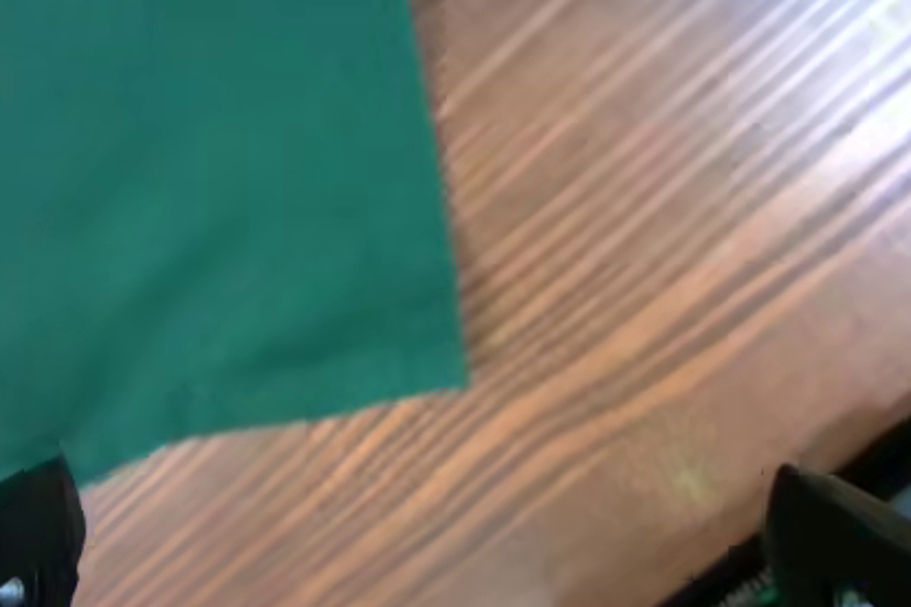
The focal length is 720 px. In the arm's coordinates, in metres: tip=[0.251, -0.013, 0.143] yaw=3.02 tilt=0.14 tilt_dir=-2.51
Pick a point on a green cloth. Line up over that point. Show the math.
Green cloth: at (97, 256)
Going straight down, the gripper lands at: (395, 188)
Error right in the image: about -0.102 m
Error up in the image: about -0.023 m
Image right, in the arm's axes = (cos(yaw), sin(yaw)) = (cos(3.02), sin(3.02)) = (-0.993, 0.121)
Image up, in the arm's axes = (-sin(yaw), cos(yaw)) = (-0.121, -0.993)
Move = error right * image right + error up * image up = -0.102 * (-0.993, 0.121) + (-0.023) * (-0.121, -0.993) = (0.104, 0.010) m
Goal = tip + move = (0.251, -0.013) + (0.104, 0.010) = (0.355, -0.003) m
Distance to move = sqrt(0.104^2 + 0.010^2) = 0.104 m
Lined up already (within 0.02 m)? 0.104 >= 0.02, so no
